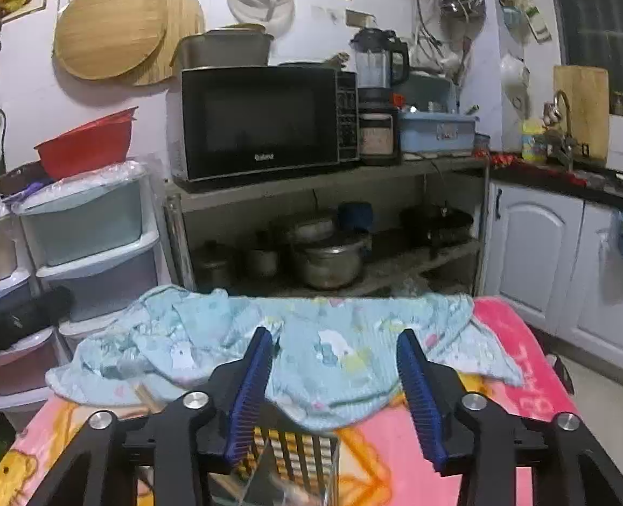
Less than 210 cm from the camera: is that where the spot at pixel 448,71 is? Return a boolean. True
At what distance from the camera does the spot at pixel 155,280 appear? 77.0 cm.
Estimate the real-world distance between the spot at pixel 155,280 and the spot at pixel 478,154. 125.8 cm.
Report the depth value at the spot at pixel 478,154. 120.0 cm.
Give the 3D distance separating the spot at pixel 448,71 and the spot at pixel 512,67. 40.7 cm.
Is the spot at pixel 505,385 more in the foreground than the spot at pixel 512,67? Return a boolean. True
